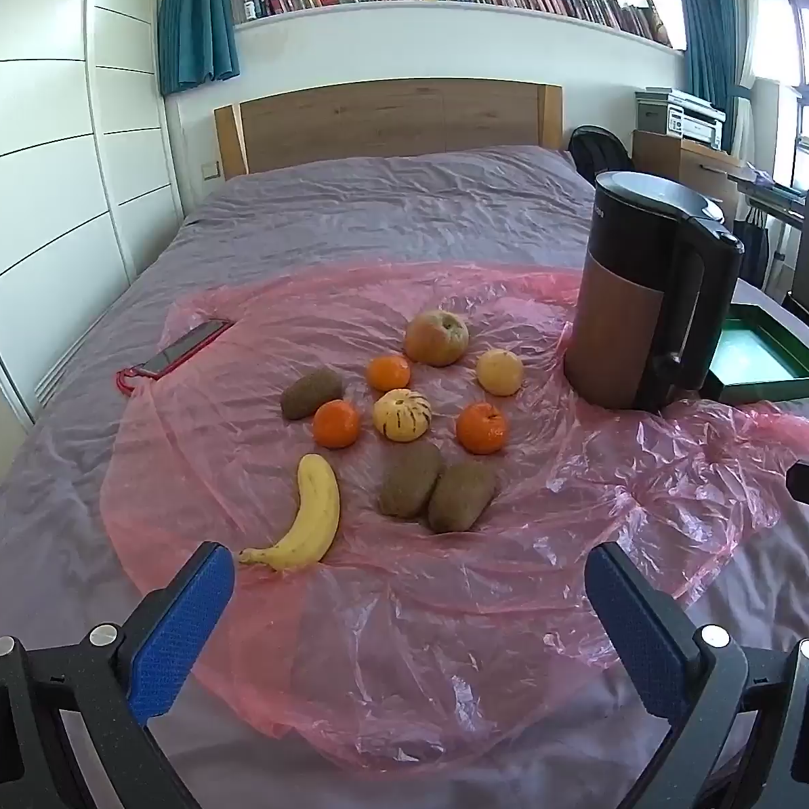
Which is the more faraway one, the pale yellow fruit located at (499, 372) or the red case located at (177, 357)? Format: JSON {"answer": "red case"}
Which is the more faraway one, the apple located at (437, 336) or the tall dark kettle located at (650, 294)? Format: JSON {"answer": "apple"}
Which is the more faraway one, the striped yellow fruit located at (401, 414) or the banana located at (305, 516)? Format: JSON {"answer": "striped yellow fruit"}
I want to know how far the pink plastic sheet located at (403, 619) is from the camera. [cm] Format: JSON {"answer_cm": 24.4}
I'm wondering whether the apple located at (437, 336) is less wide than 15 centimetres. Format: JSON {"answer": true}
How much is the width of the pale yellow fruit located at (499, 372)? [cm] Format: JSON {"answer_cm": 5.1}
